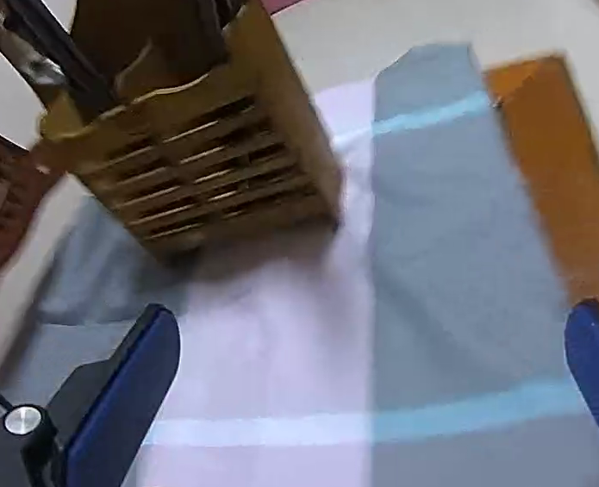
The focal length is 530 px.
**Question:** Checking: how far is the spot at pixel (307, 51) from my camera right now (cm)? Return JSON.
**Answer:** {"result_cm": 150.2}

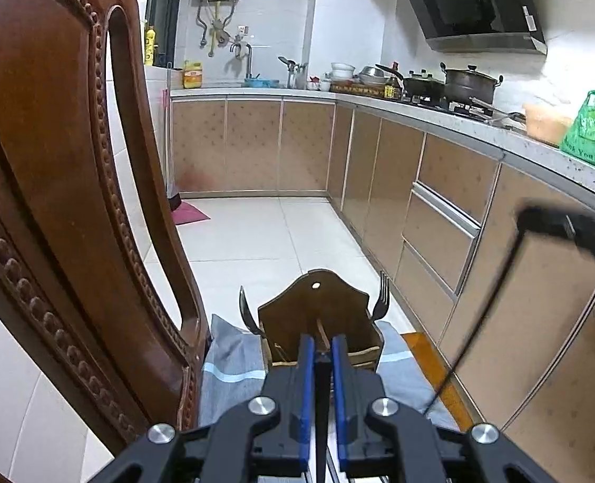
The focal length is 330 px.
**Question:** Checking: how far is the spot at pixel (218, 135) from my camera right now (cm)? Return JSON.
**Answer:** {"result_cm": 209.3}

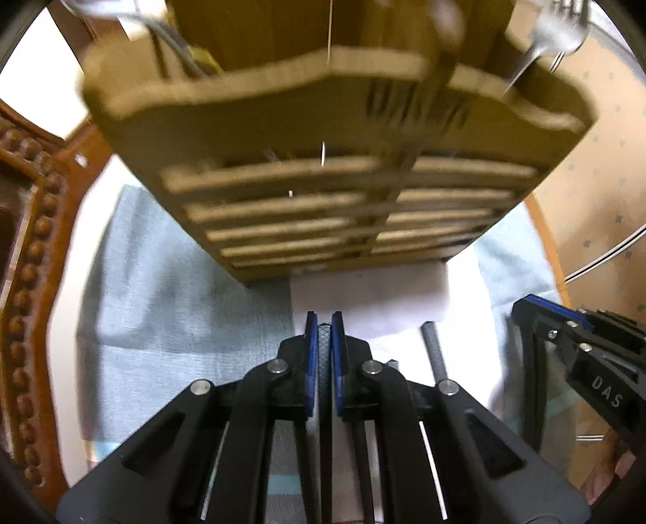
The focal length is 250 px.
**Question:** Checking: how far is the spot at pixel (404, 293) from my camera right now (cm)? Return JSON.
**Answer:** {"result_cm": 13.6}

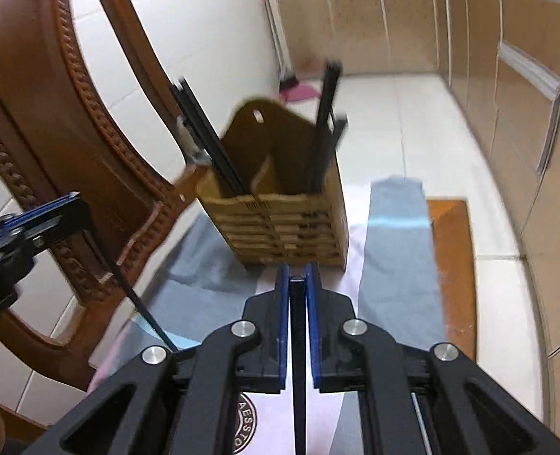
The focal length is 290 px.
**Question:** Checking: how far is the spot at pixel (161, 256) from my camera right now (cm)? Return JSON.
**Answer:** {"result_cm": 43.7}

